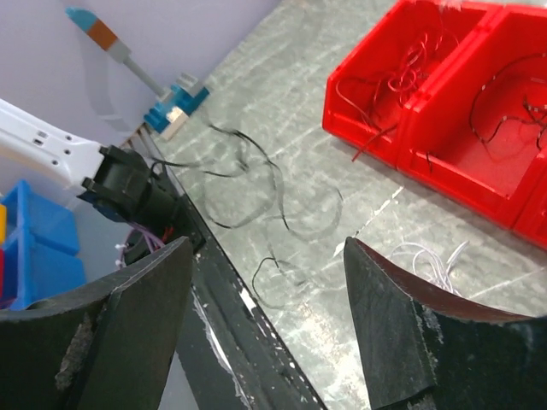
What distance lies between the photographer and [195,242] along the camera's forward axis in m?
0.480

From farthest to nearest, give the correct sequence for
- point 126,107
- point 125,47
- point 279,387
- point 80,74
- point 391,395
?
point 126,107 → point 80,74 → point 125,47 → point 279,387 → point 391,395

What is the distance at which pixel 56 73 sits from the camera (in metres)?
0.598

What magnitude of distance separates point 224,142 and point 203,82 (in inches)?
8.25

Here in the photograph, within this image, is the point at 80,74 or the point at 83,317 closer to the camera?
the point at 83,317

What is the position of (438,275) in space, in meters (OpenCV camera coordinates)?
(0.148, 0.068, 0.313)

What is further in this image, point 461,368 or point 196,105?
point 196,105

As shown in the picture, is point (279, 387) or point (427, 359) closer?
point (427, 359)

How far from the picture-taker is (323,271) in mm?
373

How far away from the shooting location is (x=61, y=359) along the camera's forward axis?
6.2cm

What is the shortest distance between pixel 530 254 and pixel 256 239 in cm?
29.0

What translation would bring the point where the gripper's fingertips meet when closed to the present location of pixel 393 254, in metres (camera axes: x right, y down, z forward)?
(0.121, 0.033, 0.194)

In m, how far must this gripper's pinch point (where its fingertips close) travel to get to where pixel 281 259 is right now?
0.262

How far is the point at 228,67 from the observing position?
0.679 metres

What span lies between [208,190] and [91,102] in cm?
33.9

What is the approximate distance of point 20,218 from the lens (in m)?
0.548

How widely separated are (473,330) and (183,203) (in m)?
0.522

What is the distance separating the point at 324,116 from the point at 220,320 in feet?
0.924

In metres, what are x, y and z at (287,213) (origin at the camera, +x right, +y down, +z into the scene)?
(0.009, 0.013, 0.434)

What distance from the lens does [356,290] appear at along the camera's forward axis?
0.127 metres

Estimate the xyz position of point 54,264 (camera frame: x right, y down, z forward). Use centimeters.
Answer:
(-36.3, 9.8, 53.3)

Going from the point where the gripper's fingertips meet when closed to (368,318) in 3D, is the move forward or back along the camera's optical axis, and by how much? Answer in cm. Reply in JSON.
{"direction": "back", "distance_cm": 4.0}

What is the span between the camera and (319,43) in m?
0.566

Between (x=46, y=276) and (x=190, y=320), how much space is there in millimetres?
249

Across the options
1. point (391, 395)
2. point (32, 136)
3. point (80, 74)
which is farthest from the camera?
point (80, 74)

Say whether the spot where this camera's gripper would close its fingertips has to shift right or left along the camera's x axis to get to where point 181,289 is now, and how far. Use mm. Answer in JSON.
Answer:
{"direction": "left", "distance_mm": 34}

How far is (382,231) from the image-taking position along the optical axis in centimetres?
36.0
